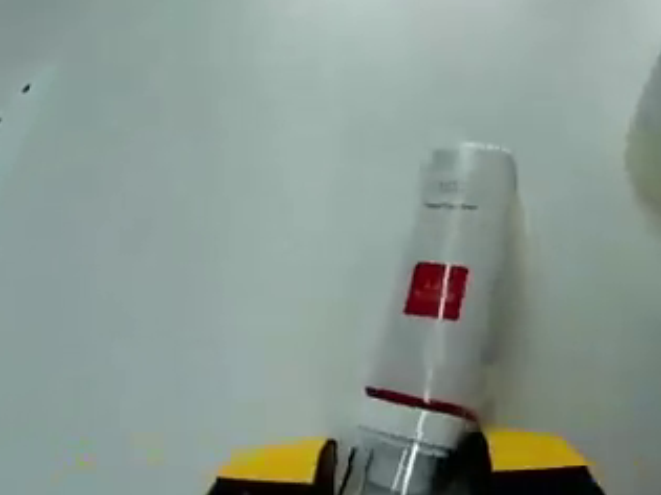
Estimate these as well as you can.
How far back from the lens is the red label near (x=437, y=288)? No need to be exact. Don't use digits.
Twelve centimetres
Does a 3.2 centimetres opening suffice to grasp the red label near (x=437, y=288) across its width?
Yes
